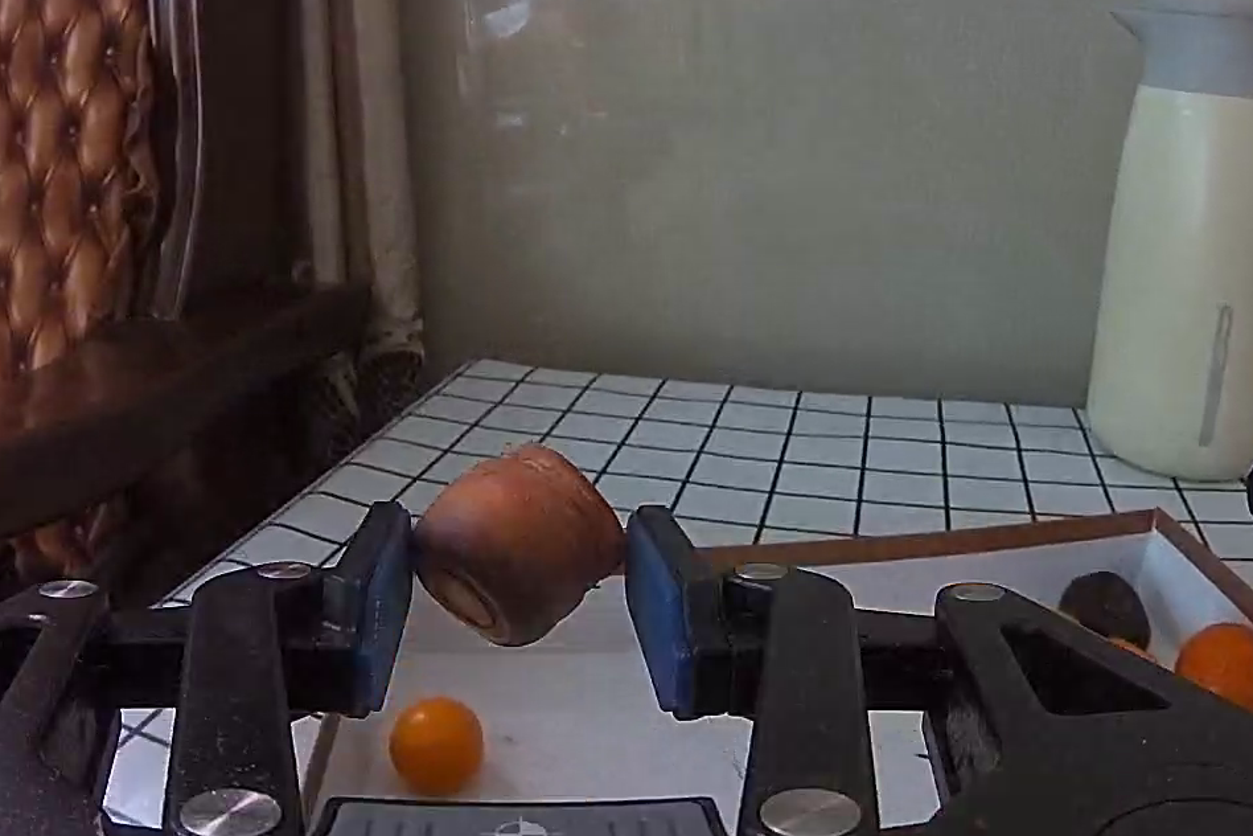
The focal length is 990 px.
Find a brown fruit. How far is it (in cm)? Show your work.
Location: (518, 537)
Opposite edges: (443, 606), (588, 480)
Size in pixels = sqrt((588 - 443)^2 + (606 - 480)^2) = 192 px
True size: about 2.9 cm
Depth = focal length * true size / size in pixels = 990 * 2.9 / 192 = 15.0 cm
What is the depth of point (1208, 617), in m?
0.30
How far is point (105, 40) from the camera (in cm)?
60.8
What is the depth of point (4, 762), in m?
0.06
